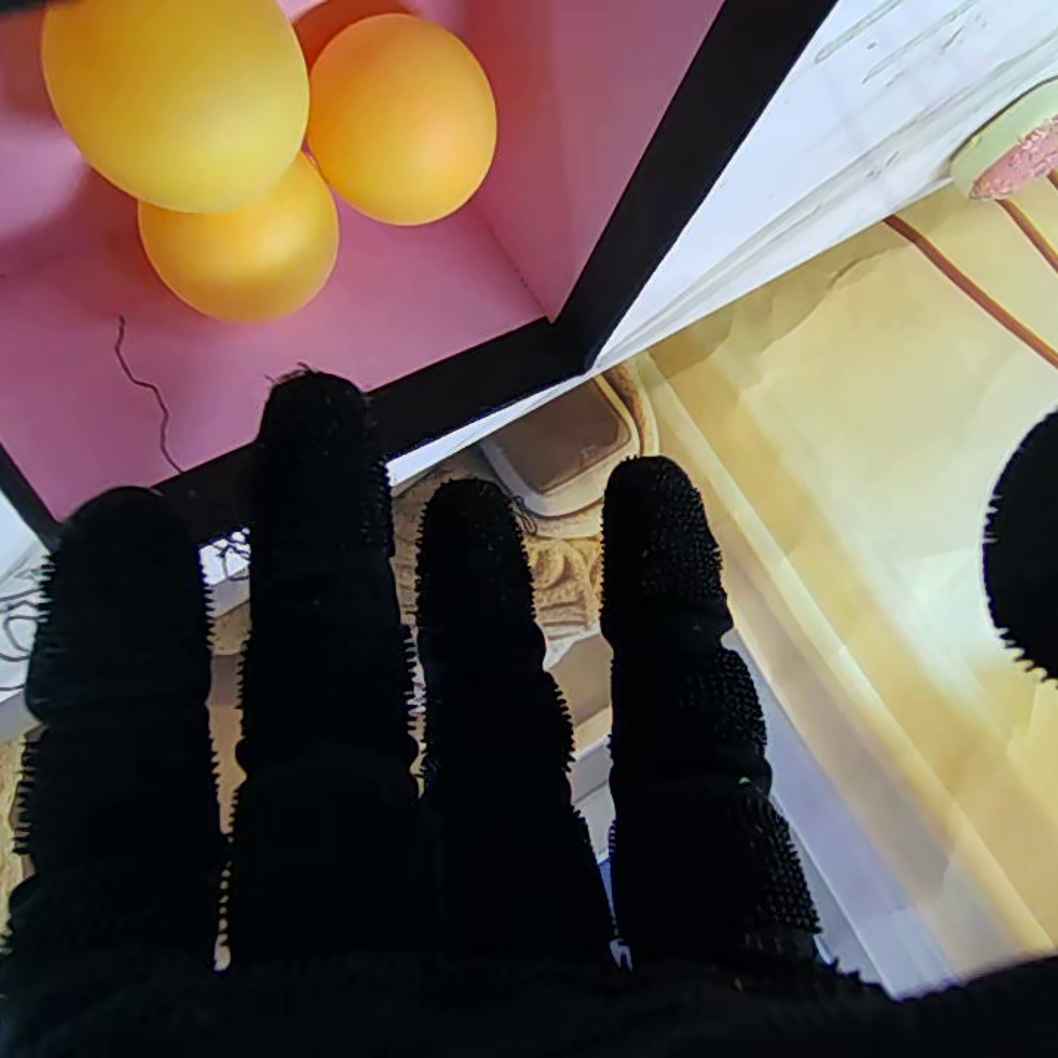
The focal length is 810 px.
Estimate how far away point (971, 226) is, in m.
0.625
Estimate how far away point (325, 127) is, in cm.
15.6
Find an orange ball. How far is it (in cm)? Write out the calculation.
Position in the image: (241, 260)
Endpoints: (158, 275), (338, 221)
Apparent size = √((338 − 158)² + (275 − 221)²) = 188 px
Real size ≈ 3.7 cm
Depth = focal length × real size ÷ apparent size = 810 × 3.7 ÷ 188 = 15.9 cm
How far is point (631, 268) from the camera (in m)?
0.172
